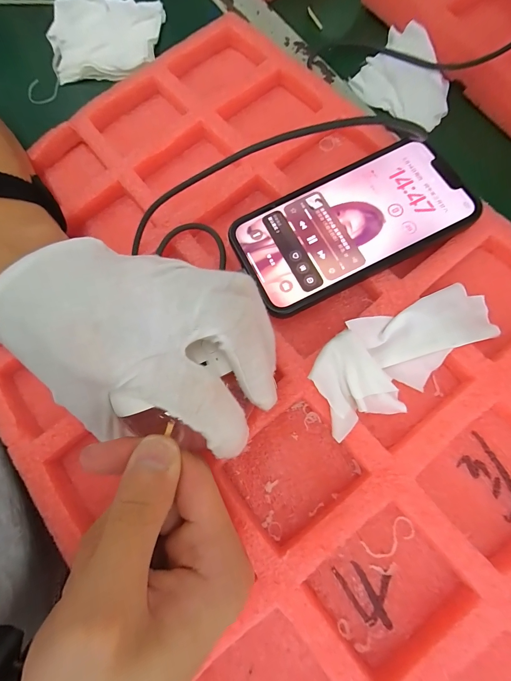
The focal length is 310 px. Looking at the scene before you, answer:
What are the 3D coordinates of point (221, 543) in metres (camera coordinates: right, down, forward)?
(-0.013, 0.079, 0.121)

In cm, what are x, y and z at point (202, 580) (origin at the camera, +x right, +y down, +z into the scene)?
(-1.9, 8.8, 11.3)

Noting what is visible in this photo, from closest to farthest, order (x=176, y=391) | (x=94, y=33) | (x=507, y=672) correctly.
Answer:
(x=176, y=391) → (x=507, y=672) → (x=94, y=33)

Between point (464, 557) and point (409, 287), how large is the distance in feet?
0.475

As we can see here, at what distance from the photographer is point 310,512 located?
0.578ft

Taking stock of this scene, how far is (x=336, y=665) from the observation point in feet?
0.478

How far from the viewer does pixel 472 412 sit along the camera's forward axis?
16.9 centimetres

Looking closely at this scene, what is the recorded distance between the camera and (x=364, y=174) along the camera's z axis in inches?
8.04

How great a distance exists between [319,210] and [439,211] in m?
0.073

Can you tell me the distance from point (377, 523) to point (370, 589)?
32mm

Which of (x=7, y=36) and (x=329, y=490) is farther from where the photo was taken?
(x=7, y=36)

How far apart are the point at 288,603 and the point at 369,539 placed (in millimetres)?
53

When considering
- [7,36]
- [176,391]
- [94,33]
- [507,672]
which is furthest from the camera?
[7,36]

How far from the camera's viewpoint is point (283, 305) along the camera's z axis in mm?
185

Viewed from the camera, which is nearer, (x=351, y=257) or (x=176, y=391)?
(x=176, y=391)

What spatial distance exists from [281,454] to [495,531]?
118 millimetres

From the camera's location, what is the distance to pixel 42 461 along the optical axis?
0.185 meters

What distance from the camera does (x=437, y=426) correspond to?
0.555ft

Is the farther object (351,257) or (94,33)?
(94,33)

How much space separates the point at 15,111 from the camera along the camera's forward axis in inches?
15.78

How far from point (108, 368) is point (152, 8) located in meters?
0.396

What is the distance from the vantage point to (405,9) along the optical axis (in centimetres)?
30.5

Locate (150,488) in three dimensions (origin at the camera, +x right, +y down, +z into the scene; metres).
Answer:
(-0.040, 0.057, 0.119)
